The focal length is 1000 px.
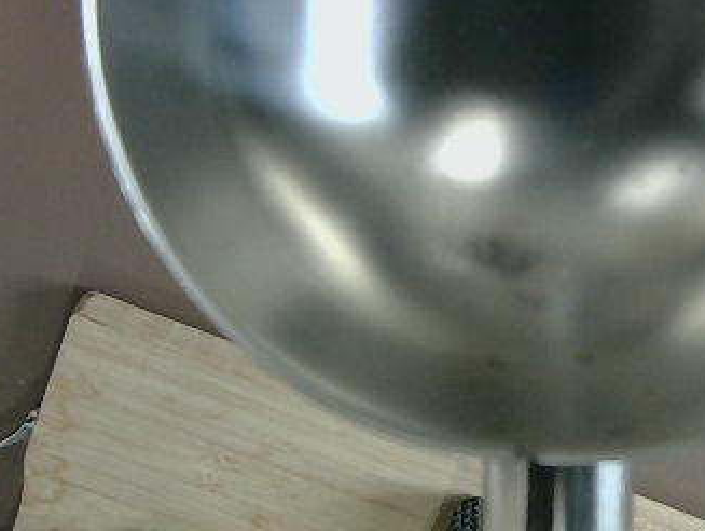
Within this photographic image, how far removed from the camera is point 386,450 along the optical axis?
0.40 meters

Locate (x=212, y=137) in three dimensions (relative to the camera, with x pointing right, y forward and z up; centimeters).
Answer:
(-1.6, 11.5, 1.5)

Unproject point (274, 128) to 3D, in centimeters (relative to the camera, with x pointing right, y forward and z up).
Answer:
(-0.9, 11.7, 1.6)

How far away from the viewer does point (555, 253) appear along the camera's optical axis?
117mm

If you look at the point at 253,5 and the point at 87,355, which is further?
the point at 87,355

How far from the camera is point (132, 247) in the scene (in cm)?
38.1

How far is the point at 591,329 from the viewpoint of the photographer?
114 millimetres

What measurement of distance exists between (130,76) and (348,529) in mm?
335

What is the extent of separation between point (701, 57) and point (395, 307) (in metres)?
0.05

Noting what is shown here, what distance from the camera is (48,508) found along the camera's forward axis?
43.2 centimetres

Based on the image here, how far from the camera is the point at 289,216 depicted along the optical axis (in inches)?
4.57

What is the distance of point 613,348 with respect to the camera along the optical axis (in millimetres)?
113

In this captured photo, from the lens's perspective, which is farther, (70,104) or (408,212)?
(70,104)

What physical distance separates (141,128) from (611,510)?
0.07 m

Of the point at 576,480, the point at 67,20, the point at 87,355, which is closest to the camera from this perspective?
the point at 576,480

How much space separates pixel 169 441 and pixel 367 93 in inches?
12.21

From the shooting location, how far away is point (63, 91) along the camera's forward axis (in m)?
0.35

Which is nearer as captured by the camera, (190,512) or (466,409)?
(466,409)

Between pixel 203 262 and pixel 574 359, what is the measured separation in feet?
0.14

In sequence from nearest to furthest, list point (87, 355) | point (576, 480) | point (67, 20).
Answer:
point (576, 480)
point (67, 20)
point (87, 355)

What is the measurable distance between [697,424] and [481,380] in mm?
25

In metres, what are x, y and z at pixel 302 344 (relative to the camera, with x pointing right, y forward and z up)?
(-0.006, 0.117, -0.009)

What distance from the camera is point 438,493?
0.41m
